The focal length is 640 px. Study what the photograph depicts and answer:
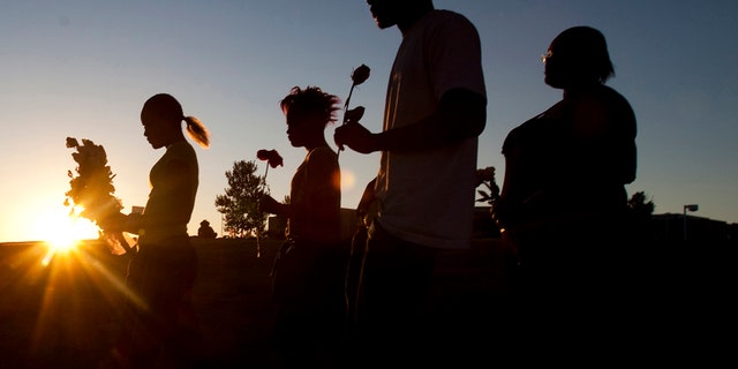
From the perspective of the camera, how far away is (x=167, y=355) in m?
4.33

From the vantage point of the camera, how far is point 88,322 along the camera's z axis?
332 inches

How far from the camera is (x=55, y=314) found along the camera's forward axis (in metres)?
9.18

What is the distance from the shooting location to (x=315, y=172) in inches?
156

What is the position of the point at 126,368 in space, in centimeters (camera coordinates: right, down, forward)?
(-155, 117, 408)

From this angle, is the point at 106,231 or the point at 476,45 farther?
the point at 106,231

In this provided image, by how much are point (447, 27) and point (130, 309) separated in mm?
3013

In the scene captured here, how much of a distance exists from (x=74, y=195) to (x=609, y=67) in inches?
149

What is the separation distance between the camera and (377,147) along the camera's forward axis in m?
2.16

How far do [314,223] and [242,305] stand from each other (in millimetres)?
6811

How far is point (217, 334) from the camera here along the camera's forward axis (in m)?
7.48

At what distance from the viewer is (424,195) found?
6.89 ft

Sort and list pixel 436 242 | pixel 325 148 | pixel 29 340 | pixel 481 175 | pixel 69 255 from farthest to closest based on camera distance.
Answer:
pixel 69 255 → pixel 29 340 → pixel 325 148 → pixel 481 175 → pixel 436 242

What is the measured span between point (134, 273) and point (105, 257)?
20.5 meters

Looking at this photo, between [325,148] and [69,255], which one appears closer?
[325,148]

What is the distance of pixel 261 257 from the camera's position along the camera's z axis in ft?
81.4

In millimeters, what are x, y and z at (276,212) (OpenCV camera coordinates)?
(-555, 169, 3820)

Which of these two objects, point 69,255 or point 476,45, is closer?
point 476,45

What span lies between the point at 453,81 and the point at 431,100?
16cm

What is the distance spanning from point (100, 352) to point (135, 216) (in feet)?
9.59

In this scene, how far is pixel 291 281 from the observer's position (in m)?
3.93

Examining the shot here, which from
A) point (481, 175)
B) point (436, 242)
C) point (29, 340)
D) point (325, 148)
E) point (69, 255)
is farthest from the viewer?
point (69, 255)

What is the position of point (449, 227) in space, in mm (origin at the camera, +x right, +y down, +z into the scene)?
(264, 142, 2104)
